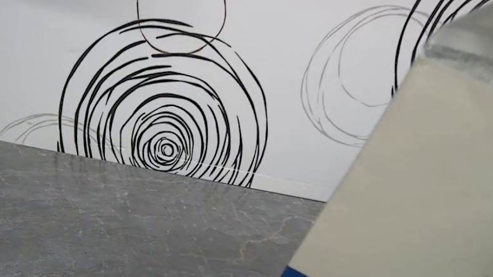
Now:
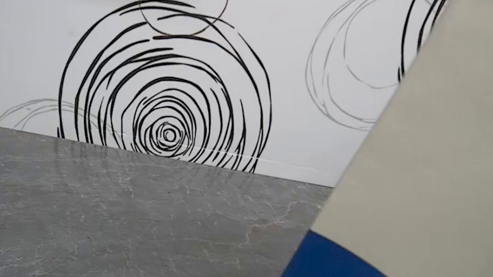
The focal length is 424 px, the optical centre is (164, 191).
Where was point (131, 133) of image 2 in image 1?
[130, 147]
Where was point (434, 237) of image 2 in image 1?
out of view
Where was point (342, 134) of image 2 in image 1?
[336, 151]
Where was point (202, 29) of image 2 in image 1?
[200, 47]
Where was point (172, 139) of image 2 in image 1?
[170, 153]
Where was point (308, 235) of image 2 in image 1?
[287, 271]
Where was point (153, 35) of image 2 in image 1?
[152, 52]
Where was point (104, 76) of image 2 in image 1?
[103, 92]
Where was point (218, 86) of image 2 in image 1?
[215, 102]
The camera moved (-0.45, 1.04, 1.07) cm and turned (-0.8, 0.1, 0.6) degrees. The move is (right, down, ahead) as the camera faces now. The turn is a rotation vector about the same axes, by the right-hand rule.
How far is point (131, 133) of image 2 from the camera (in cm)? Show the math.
Same point in image 1: (130, 147)
Lens distortion: small
Without the rotation = (130, 147) rotated by (0.8, -0.1, -0.6) degrees = (129, 141)
Disparity in y = 141 − 133 = 8 px, too small to triangulate
Depth ≈ 62.6 cm
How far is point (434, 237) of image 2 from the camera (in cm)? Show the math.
Same point in image 1: out of view, so can't triangulate
Depth ≈ 11.9 cm
